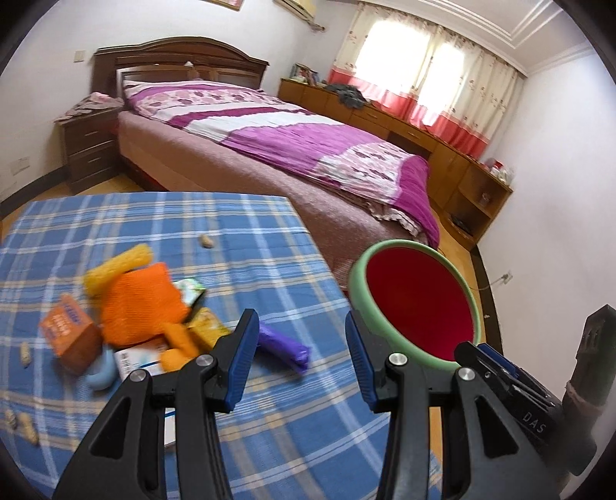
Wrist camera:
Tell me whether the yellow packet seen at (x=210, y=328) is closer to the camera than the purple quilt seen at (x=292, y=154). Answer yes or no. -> Yes
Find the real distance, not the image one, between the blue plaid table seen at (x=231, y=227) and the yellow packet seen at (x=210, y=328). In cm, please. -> Close to 18.8cm.
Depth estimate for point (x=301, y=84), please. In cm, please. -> The depth is 266.5cm.
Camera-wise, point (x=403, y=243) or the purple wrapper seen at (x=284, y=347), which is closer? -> The purple wrapper seen at (x=284, y=347).
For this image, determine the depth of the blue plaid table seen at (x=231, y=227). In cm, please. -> 34.1cm.
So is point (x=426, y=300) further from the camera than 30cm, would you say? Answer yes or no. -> Yes
